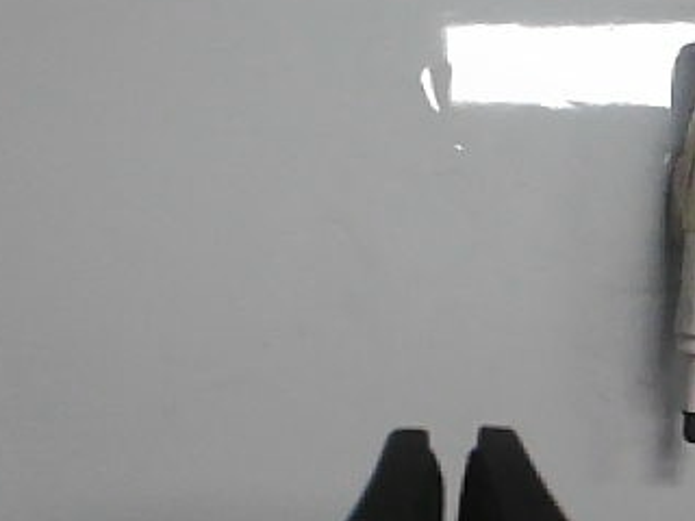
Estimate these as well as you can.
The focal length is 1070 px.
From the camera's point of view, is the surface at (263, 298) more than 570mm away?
no
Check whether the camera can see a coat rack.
no
